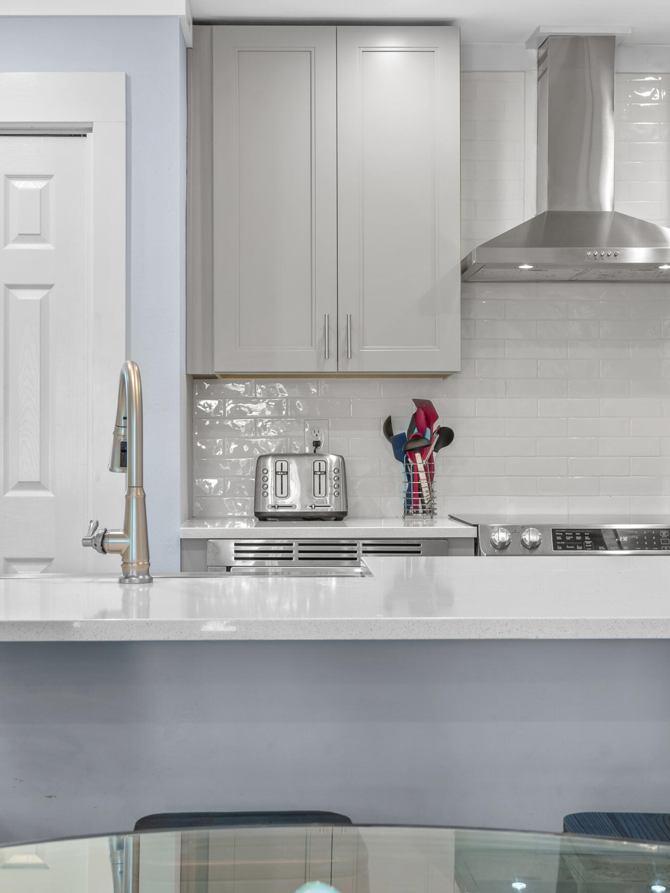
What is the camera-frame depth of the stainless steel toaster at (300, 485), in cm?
368.2
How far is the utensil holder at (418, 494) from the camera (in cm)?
379.7
